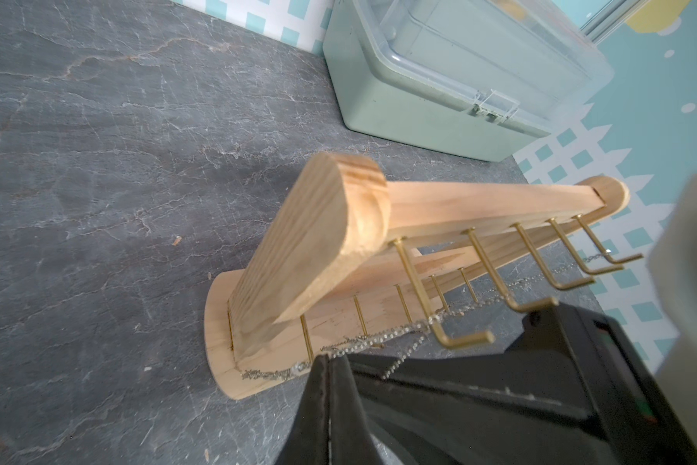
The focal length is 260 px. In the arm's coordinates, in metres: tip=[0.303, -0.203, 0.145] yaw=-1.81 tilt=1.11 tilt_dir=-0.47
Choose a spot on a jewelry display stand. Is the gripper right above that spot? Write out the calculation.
Jewelry display stand: pixel (308, 241)
Going straight down, the gripper lands at: (256, 391)
Error right in the image ~ -0.025 m (measured parallel to the ground, though from here the point appears right of the landing spot)
Error up in the image ~ 0.025 m
Image right, in the arm's axes = (cos(yaw), sin(yaw)) = (cos(-1.81), sin(-1.81)) = (-0.237, -0.972)
Image up, in the arm's axes = (-sin(yaw), cos(yaw)) = (0.972, -0.237)
Move = error right * image right + error up * image up = -0.025 * (-0.237, -0.972) + 0.025 * (0.972, -0.237) = (0.030, 0.018) m
New position = tip + move = (0.303, -0.203) + (0.030, 0.018) = (0.333, -0.185) m
Distance to move = sqrt(0.030**2 + 0.018**2) = 0.035 m
Lined up (within 0.02 m)? 0.035 >= 0.02, so no
